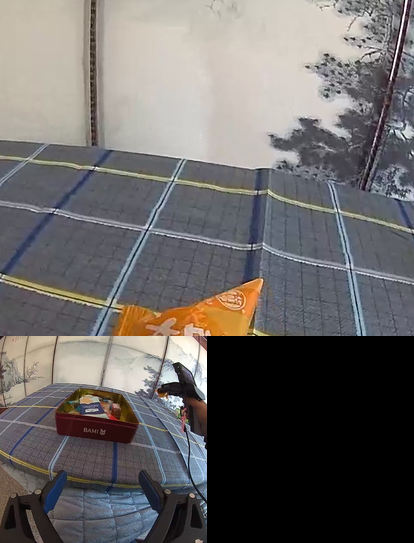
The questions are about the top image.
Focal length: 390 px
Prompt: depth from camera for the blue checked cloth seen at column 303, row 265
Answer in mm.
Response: roughly 353 millimeters

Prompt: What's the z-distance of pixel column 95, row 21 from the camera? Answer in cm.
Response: roughly 61.6 centimeters

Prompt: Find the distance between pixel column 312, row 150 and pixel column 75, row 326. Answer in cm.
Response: roughly 50.4 centimeters

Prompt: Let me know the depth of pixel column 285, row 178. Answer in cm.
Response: roughly 51.3 centimeters

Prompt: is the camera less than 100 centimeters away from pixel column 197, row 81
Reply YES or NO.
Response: YES

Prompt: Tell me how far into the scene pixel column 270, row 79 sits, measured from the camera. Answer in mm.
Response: roughly 614 millimeters

